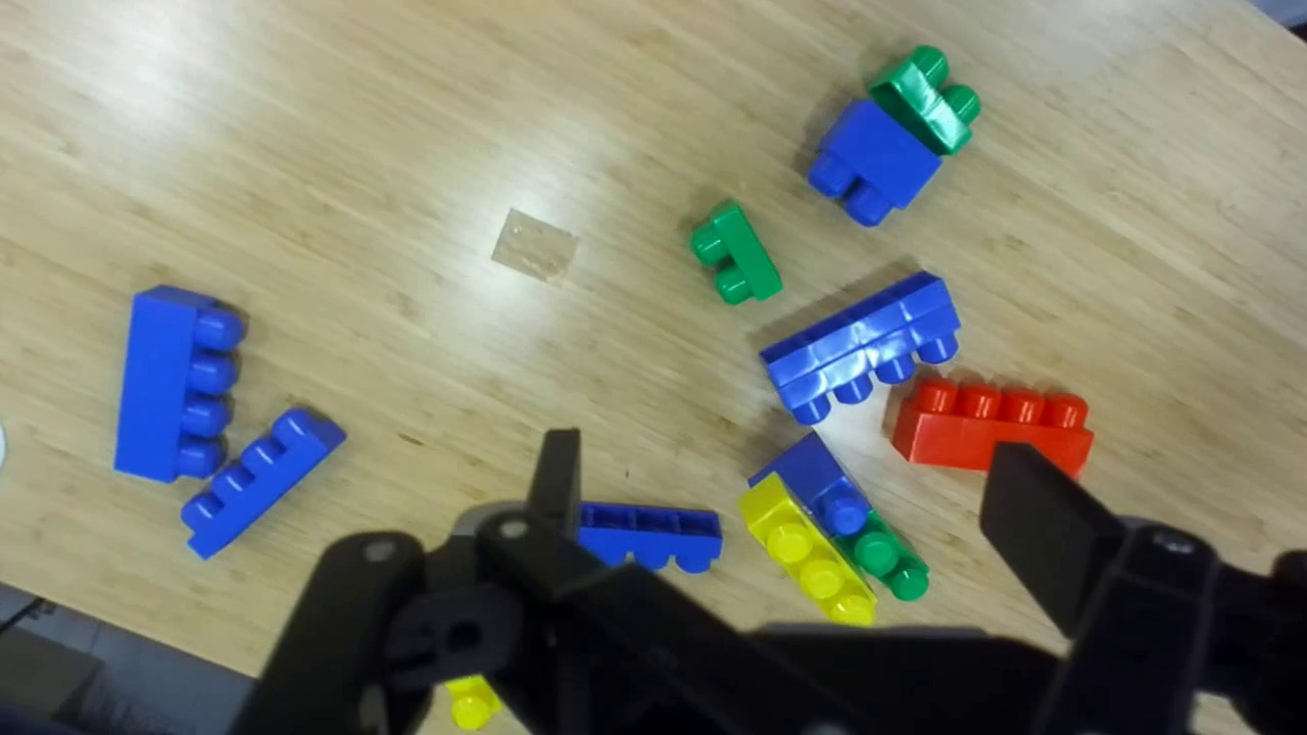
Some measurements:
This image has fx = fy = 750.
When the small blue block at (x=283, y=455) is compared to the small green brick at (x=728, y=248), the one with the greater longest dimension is the small blue block.
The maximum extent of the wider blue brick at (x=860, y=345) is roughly 0.128 m.
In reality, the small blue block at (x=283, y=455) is 0.038 m wide.
